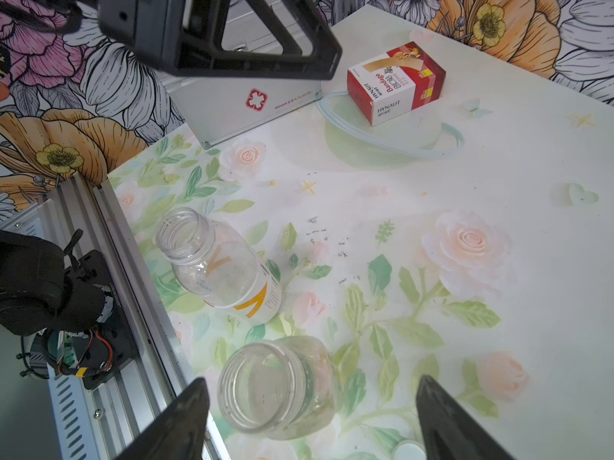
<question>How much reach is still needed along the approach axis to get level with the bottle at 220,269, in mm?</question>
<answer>120 millimeters ahead.</answer>
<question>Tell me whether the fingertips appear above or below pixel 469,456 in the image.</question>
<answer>In the image, the fingertips are above pixel 469,456.</answer>
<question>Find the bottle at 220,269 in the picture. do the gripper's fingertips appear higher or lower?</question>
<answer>In the picture, the gripper's fingertips appear lower than the bottle at 220,269.</answer>
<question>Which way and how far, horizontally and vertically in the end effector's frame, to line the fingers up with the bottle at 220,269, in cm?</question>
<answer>It's 7.9 centimeters to the left and 2.9 centimeters down.</answer>
